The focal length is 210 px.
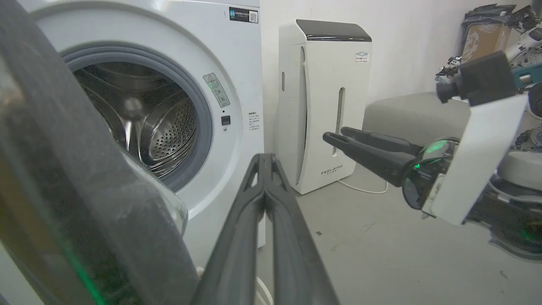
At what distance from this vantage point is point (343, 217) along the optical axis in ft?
2.802

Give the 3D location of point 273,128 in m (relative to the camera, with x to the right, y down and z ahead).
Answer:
(0.031, -0.107, 1.142)

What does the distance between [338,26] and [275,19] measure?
0.902 feet

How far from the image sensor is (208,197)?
1.768 ft

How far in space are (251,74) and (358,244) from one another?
2.225 ft

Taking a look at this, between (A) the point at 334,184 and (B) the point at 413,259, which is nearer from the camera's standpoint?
(B) the point at 413,259

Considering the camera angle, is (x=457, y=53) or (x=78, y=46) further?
(x=457, y=53)

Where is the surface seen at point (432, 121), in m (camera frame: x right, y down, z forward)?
(0.751, -0.120, 0.913)

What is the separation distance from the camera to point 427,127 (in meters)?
0.938

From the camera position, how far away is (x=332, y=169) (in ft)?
3.399

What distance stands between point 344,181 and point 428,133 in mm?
447

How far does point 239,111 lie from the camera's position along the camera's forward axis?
0.500 metres

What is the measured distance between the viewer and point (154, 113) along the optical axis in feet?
1.488

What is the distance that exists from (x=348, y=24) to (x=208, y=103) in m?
0.711

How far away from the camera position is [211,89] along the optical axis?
0.464 m

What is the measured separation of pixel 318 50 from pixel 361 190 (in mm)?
692

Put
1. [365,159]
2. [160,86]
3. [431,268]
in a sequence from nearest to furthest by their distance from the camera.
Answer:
[365,159], [160,86], [431,268]

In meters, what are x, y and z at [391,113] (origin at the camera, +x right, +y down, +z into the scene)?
(0.652, -0.180, 1.079)

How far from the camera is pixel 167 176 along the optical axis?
480mm

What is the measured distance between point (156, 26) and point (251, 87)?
21.9 centimetres

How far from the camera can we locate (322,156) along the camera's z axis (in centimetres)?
95.2

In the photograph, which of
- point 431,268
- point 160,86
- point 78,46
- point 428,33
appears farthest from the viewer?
point 428,33

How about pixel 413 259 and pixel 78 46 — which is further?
pixel 413 259
